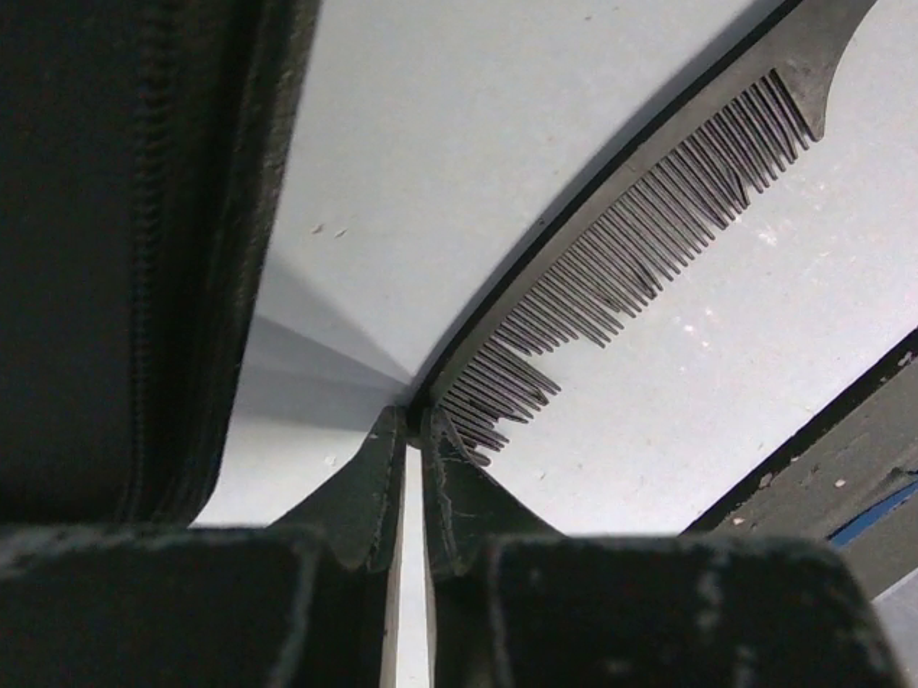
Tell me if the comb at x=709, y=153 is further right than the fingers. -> yes
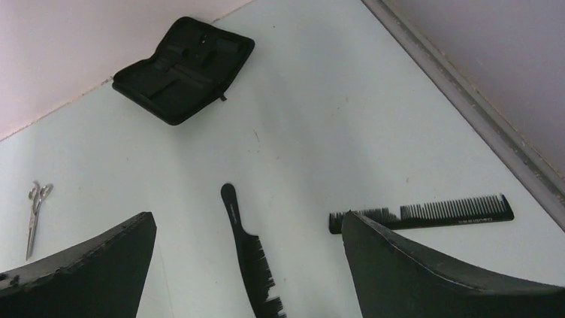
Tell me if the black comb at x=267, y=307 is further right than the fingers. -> yes
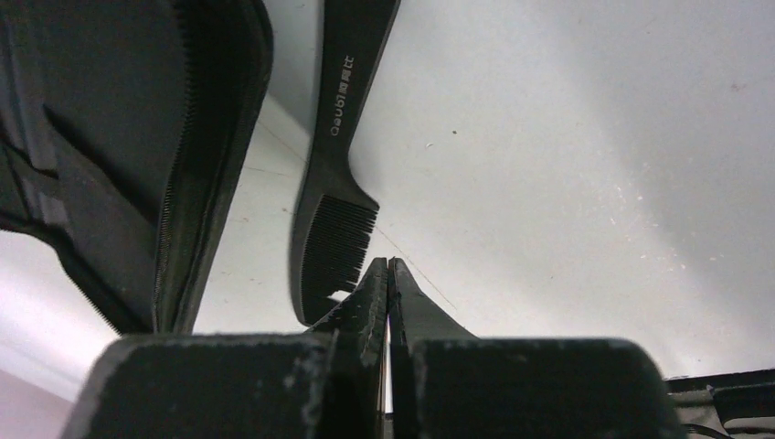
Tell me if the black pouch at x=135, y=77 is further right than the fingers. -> no
